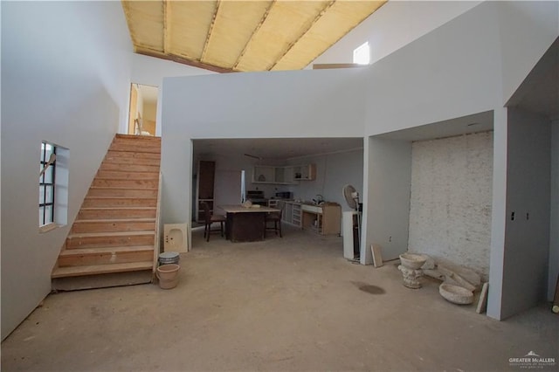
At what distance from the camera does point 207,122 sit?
538 centimetres

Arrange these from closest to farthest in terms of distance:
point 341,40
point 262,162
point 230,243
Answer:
point 230,243, point 341,40, point 262,162

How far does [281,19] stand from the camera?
6855 millimetres

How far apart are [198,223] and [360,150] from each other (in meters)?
5.62

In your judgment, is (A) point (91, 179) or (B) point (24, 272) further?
(A) point (91, 179)

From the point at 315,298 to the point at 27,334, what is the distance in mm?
2899

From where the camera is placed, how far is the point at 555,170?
3250 mm

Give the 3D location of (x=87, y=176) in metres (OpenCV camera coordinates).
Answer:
(-3.36, -0.16, 4.48)

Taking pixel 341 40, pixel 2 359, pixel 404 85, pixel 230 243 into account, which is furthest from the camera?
pixel 341 40

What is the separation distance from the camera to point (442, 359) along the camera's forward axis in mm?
2146

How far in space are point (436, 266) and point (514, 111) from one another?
8.71 ft

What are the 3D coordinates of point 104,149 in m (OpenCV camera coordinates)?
(-3.69, -0.76, 5.38)

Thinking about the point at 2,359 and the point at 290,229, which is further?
the point at 290,229

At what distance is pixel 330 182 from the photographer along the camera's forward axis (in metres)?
7.75

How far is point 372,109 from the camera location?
4531 mm

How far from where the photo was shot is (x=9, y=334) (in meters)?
2.29

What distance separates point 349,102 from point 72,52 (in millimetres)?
4413

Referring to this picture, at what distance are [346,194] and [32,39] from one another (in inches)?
187

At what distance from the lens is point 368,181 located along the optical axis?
459 cm

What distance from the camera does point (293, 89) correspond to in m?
5.12

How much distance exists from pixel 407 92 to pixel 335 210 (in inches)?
157

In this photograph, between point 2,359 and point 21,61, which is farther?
point 21,61

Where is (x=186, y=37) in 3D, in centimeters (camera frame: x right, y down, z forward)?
(-287, -459, 788)
